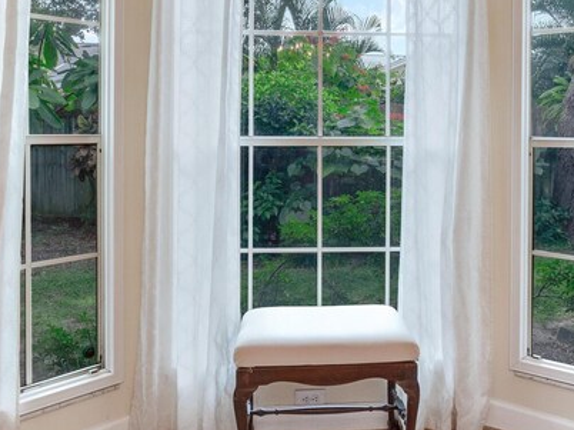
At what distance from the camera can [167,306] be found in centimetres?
235

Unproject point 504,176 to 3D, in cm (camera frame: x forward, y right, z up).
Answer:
(244, 99, 18)

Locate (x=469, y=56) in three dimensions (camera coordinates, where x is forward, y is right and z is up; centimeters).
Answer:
(225, 78, 68)

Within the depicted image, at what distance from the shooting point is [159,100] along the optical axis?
226cm

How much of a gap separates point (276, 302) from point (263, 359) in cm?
56

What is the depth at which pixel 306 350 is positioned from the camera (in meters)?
2.04

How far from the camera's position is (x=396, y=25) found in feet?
8.06

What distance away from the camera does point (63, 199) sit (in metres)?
2.30

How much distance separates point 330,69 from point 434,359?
1.38 m

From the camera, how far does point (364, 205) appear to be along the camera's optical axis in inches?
101

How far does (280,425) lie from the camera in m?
2.54

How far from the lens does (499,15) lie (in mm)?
2353

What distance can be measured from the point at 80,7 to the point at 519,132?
6.47 ft

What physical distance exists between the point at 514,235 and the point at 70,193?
1.95 metres

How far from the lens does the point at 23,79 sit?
1.97m

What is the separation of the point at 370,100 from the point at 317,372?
1229mm

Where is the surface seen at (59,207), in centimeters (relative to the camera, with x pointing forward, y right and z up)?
(229, -94, 3)

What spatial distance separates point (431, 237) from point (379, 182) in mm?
368
